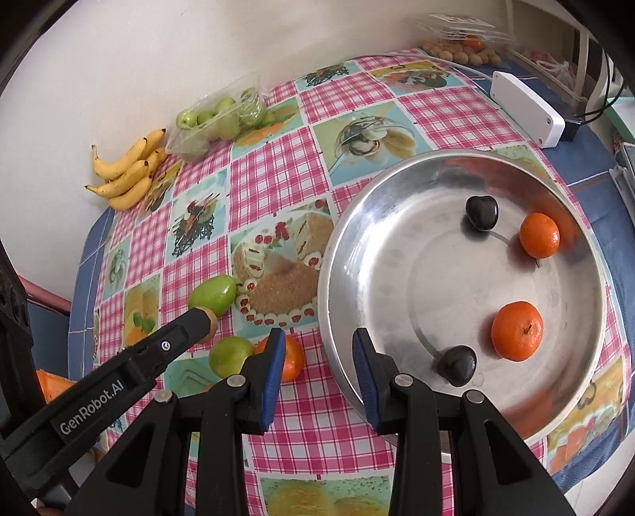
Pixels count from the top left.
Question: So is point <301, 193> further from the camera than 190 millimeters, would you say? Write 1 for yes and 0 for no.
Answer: 1

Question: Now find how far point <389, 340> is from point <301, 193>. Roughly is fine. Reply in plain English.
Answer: The Euclidean distance from point <301, 193> to point <389, 340> measures 167 millimeters.

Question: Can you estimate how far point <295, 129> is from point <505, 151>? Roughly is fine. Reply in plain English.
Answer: Point <295, 129> lies at a distance from point <505, 151> of about 259 millimeters.

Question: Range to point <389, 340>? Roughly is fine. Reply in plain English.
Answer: Measured from the camera, point <389, 340> is 169 millimeters away.

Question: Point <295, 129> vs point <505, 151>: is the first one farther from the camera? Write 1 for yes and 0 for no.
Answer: 1

